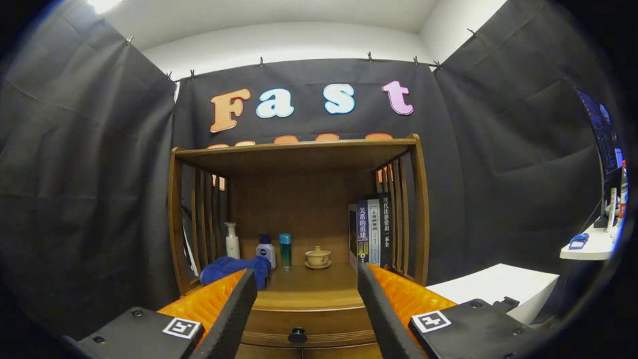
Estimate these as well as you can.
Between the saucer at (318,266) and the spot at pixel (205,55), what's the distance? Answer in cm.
Roughly 224.3 centimetres.

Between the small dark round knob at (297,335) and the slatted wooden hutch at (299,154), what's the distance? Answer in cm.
Roughly 46.1 centimetres.

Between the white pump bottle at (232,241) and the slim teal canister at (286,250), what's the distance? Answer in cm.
Roughly 18.4 centimetres.

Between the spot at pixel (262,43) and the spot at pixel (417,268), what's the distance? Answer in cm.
Roughly 223.0 centimetres.

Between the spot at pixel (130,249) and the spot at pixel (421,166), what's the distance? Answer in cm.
Roughly 127.3 centimetres.

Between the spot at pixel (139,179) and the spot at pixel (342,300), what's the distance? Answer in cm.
Roughly 121.6 centimetres.

